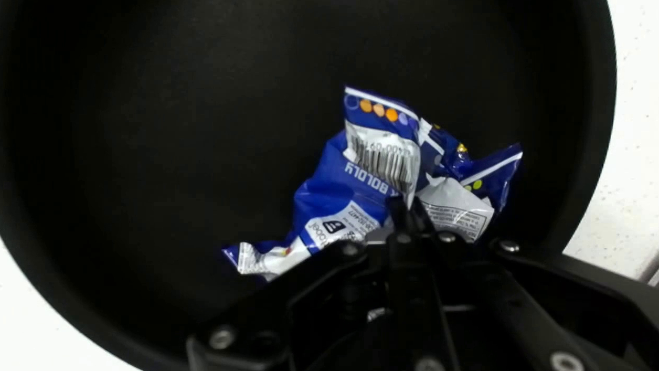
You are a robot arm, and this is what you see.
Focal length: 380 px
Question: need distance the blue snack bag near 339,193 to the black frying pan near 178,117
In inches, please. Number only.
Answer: 3.9

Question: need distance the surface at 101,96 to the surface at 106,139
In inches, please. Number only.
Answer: 0.9

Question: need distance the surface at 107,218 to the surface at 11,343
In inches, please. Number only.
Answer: 5.0

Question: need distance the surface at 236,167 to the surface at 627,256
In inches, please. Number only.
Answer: 12.4

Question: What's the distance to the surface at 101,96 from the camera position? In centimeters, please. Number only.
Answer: 19.0

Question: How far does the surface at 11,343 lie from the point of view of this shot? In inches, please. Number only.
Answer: 9.9

